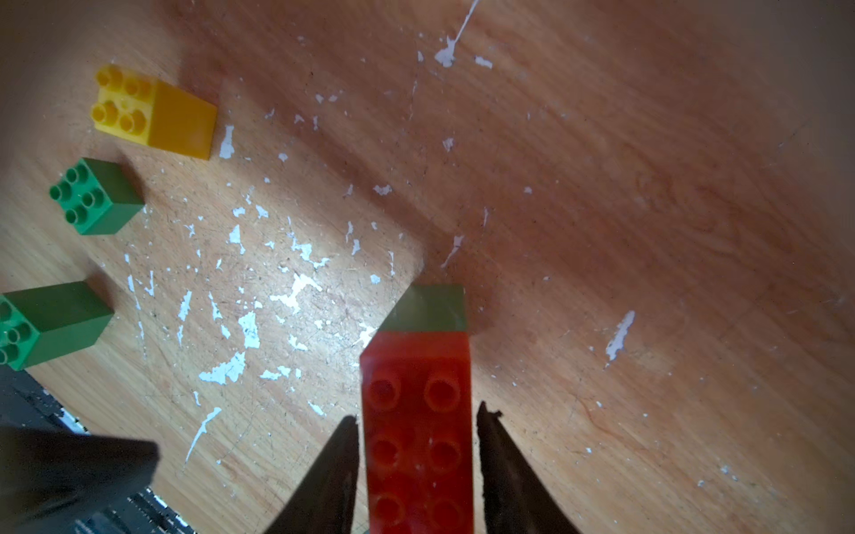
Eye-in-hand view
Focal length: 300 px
1. Quick check: is the end effector to the left of the green brick located at (99, 201)?
no
2. Horizontally speaking, does the yellow cube located at (144, 110) need to move left or right to be in the middle of the image?
right
3. To put the yellow cube located at (144, 110) at the green brick located at (99, 201), which way in the frame must it move? Answer with up or down.
down
